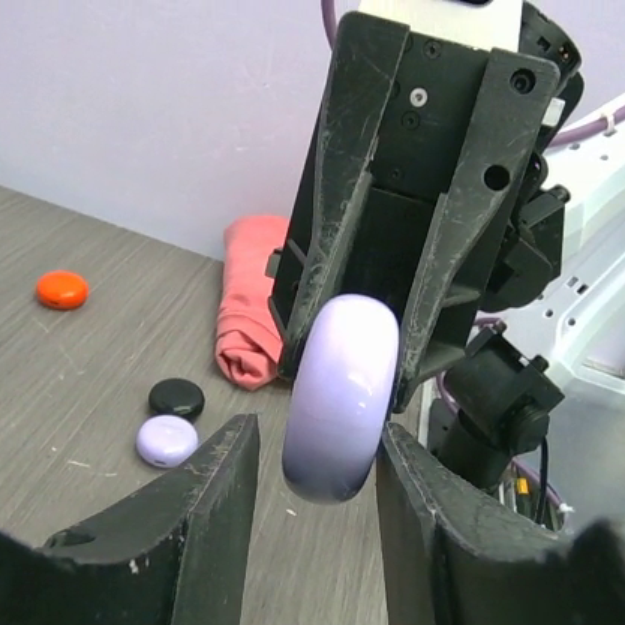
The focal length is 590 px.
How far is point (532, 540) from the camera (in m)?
0.07
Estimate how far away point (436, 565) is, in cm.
7.2
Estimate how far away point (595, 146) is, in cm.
34.8
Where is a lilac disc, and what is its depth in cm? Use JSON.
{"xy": [346, 367], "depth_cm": 11.9}
